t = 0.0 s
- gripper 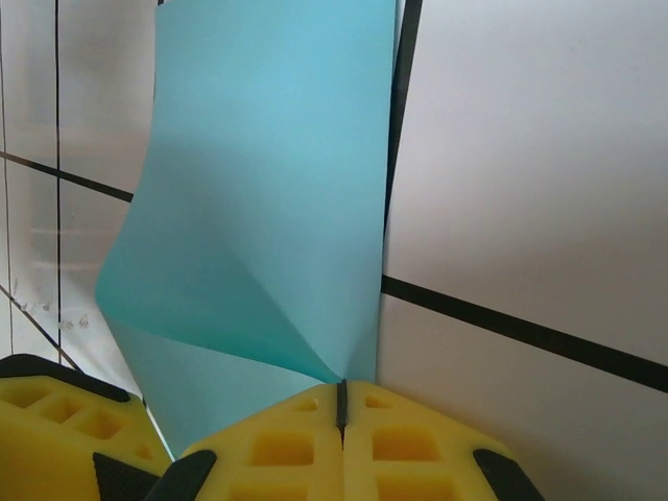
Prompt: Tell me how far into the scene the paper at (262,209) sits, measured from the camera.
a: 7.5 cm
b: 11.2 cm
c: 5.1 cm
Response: b

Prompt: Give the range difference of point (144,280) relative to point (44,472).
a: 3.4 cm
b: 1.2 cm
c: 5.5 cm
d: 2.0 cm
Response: c

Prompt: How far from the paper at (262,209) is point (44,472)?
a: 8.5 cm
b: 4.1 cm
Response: a

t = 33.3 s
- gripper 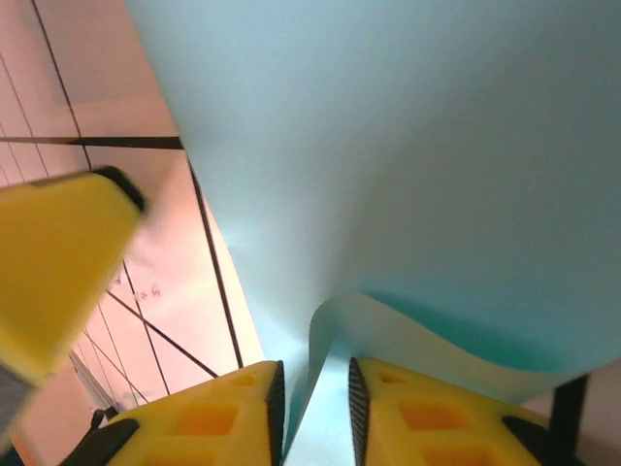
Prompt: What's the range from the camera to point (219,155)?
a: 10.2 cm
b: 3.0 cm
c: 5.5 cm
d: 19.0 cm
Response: a

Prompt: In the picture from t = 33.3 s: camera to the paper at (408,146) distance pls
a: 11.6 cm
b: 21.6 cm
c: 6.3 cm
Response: c

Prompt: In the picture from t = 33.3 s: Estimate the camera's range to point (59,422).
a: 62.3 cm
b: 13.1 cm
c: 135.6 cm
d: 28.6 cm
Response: a

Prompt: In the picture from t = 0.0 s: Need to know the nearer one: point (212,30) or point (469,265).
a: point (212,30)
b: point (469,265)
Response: b

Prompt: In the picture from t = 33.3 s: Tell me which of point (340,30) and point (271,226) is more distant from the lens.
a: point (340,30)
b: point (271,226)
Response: b

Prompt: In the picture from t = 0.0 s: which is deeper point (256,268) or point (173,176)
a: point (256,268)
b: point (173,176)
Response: b

